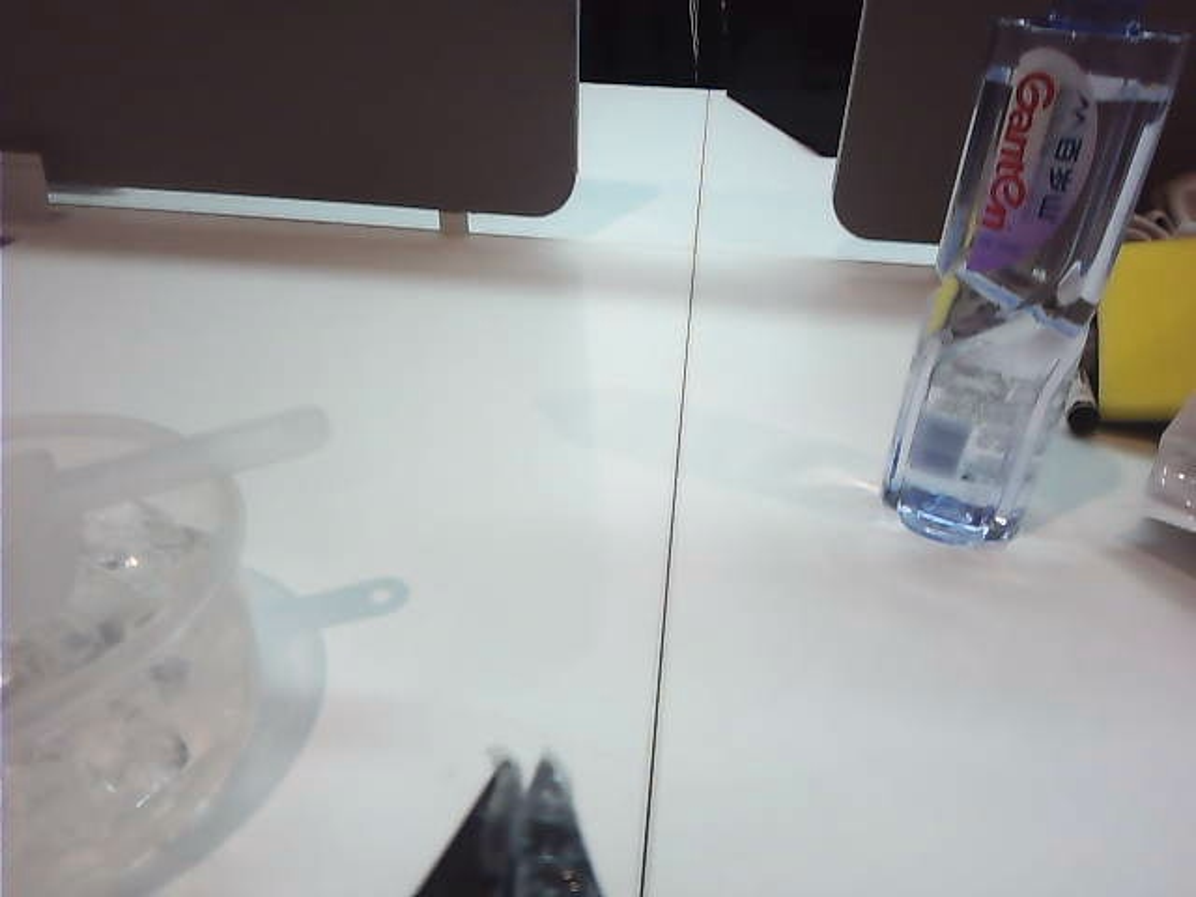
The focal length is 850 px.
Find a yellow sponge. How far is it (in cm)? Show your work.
Location: (1148, 307)
Endpoints: (1146, 242), (1146, 419)
Size in pixels = 419 - 242 = 177 px
Real size ≈ 9.9 cm
Distance = focal length · real size / size in pixels = 850 · 9.9 / 177 = 47.5 cm
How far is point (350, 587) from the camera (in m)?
0.34
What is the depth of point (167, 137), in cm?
67.0
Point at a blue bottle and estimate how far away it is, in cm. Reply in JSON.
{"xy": [1077, 85], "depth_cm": 27.8}
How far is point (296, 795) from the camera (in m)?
0.26
